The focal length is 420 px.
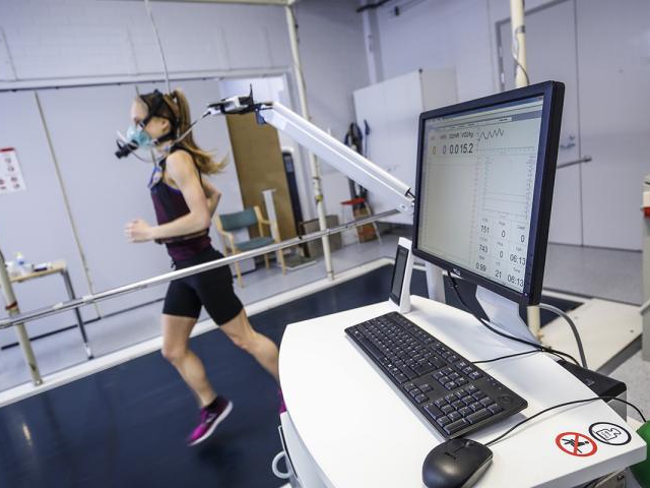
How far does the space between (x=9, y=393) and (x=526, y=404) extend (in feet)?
10.5

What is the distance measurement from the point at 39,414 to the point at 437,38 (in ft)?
17.1

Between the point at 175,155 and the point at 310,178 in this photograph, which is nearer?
the point at 175,155

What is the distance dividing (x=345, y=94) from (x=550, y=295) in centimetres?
383

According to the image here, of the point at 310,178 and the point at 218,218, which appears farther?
the point at 310,178

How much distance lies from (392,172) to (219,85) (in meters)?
2.28

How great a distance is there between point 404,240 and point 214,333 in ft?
7.90

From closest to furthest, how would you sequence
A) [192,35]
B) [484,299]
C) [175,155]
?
[484,299] → [175,155] → [192,35]

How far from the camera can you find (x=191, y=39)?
4.45m

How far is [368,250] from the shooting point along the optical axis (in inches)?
208

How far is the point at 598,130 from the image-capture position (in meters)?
3.72

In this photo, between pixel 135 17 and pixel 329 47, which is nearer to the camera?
pixel 135 17

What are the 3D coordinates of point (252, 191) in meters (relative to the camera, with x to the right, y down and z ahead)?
(-0.90, -0.65, 5.18)

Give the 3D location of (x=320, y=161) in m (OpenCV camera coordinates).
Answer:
(-0.06, -1.02, 5.13)

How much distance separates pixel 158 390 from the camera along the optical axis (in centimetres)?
249

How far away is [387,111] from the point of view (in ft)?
16.7

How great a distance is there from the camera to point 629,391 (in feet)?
6.34

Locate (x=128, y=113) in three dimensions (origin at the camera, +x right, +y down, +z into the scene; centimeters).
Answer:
(-196, -130, 415)

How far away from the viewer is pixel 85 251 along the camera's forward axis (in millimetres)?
4051

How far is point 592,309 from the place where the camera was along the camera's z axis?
269 centimetres

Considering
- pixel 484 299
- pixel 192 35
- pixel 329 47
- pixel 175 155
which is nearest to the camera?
pixel 484 299

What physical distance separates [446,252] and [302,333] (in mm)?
426

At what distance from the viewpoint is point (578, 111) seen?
3.80 m
